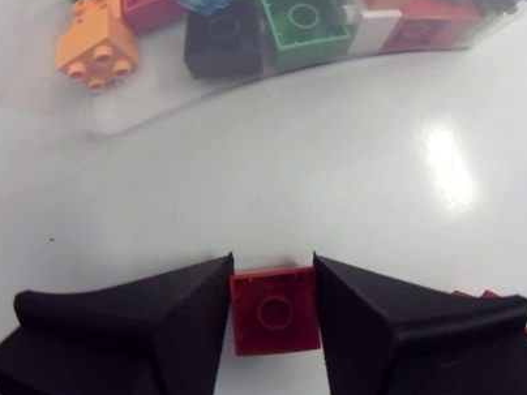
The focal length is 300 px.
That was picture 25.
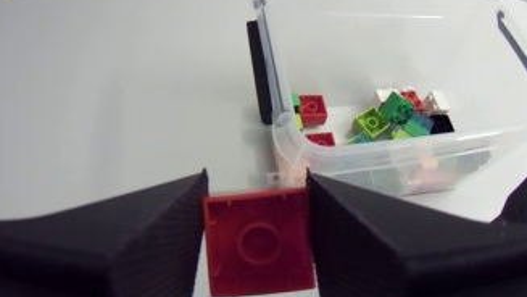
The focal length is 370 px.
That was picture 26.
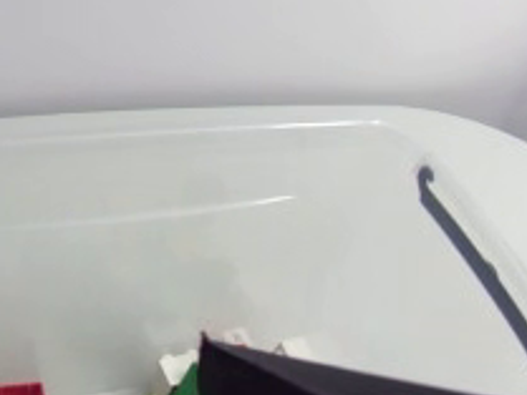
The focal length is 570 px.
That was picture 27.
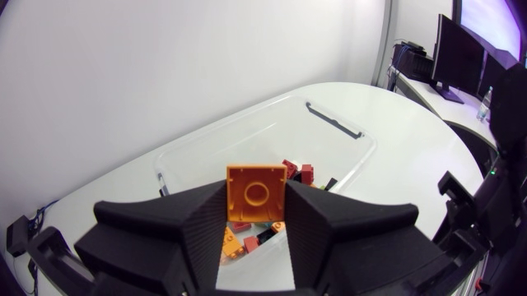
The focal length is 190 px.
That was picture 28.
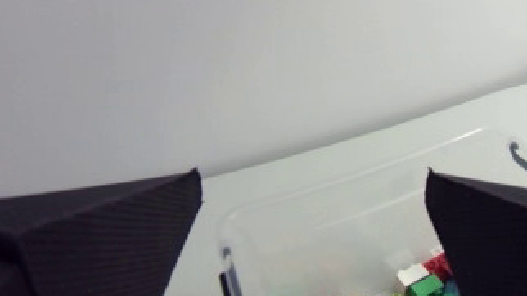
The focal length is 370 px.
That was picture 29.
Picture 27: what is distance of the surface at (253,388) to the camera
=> Maybe 8.5 cm.
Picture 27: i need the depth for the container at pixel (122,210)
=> Its depth is about 24.2 cm.
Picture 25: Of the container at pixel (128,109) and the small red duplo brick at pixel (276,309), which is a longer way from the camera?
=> The container, I'd say.
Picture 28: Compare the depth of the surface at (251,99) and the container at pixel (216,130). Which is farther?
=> It would be the surface at (251,99).
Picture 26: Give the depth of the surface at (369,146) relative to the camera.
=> Estimated at 21.9 cm.
